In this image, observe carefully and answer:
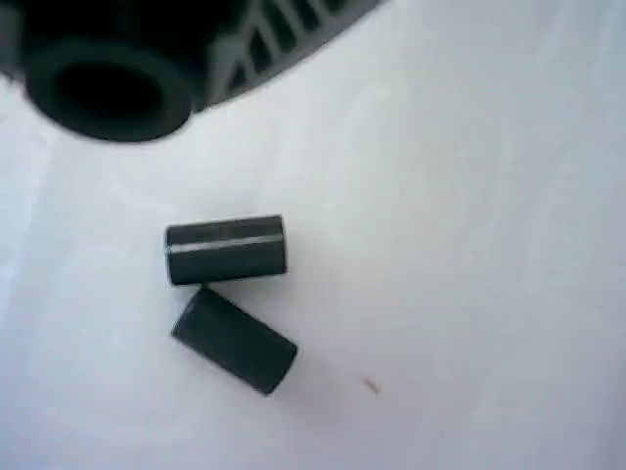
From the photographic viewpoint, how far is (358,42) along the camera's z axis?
0.34 m

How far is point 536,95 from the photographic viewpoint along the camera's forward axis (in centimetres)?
35.4

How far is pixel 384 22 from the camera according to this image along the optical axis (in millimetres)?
349

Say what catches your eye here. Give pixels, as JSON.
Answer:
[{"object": "sleeve", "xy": [108, 93]}]

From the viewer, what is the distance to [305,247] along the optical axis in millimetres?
314

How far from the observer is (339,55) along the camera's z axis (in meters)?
0.34

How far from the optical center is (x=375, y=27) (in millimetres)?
348

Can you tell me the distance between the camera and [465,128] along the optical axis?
34.2cm

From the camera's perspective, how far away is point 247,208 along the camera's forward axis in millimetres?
314
